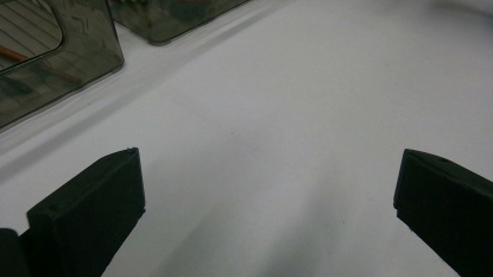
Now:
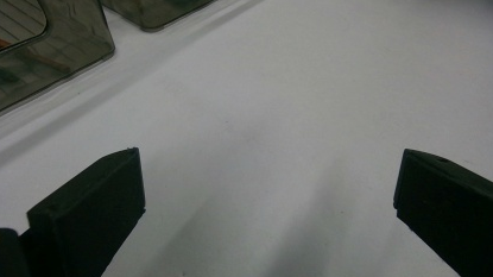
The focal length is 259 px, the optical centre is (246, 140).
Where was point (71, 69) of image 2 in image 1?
[83, 81]
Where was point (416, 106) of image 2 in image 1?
[415, 118]
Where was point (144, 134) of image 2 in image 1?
[151, 144]
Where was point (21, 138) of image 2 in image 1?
[34, 147]
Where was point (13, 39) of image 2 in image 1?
[29, 53]
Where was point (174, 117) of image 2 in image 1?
[180, 127]
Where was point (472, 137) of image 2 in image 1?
[469, 149]
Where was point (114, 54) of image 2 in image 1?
[123, 66]
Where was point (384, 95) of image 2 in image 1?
[383, 108]
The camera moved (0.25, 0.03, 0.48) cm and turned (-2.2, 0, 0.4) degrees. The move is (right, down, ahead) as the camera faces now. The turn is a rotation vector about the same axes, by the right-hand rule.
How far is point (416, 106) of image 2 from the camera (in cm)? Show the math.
Same point in image 1: (415, 118)
Lens distortion: small
With the camera's turn undone = (415, 118) rotated by (2.2, 0, -0.4) degrees = (416, 107)
Parallax in y = 107 - 106 = 1 px, too small to triangulate
Depth: about 18.5 cm
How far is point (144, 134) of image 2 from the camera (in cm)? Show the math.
Same point in image 1: (151, 144)
Lens distortion: small
With the camera's turn undone = (151, 144) rotated by (2.2, 0, -0.4) degrees = (151, 135)
Parallax in x = 151 - 144 = 7 px, too small to triangulate
Depth: about 14.7 cm
